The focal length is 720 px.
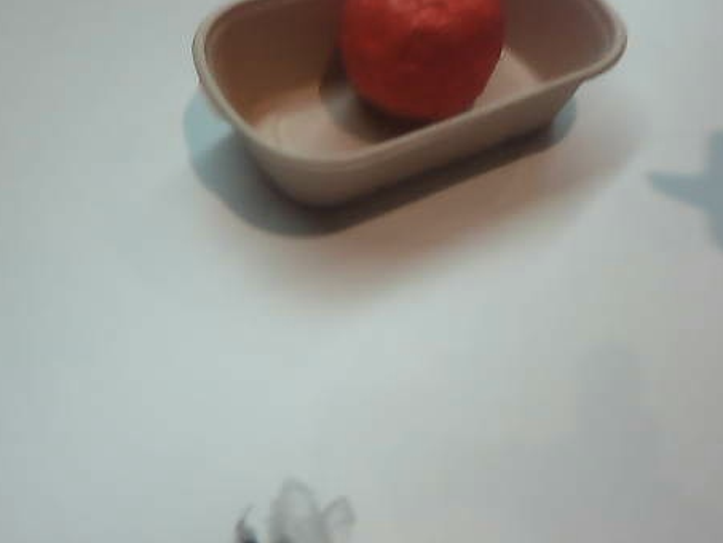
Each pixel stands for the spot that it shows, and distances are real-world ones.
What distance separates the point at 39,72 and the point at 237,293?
0.554ft

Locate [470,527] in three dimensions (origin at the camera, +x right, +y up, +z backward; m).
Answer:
(0.037, -0.087, -0.246)

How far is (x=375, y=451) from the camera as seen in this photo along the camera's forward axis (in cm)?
26.0

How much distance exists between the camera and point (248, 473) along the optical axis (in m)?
0.252

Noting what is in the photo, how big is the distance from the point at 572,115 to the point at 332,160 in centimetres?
15.1

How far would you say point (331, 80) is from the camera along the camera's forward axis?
36.4 cm

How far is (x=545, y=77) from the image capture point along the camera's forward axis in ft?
1.218

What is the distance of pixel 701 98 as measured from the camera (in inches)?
14.86

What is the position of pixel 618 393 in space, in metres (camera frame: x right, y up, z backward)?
(0.097, -0.046, -0.279)

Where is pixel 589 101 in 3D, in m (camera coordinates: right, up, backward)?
(0.115, 0.086, -0.372)

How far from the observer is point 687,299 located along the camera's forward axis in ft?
1.003

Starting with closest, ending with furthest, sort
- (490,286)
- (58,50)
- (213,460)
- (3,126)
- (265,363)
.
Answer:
(213,460)
(265,363)
(490,286)
(3,126)
(58,50)

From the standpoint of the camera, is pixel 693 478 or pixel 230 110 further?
pixel 230 110

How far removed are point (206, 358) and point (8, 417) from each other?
0.073 metres

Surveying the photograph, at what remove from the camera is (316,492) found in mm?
249

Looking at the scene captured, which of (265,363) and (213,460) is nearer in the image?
(213,460)

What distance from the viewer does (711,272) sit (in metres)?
0.315

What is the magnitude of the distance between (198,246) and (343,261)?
0.062m

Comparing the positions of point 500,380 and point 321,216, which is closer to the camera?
point 500,380

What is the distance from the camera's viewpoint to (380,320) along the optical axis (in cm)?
29.1

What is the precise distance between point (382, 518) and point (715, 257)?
186 mm

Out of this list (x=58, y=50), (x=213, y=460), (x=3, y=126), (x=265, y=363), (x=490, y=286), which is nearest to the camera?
(x=213, y=460)

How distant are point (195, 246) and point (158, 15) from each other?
6.27 inches
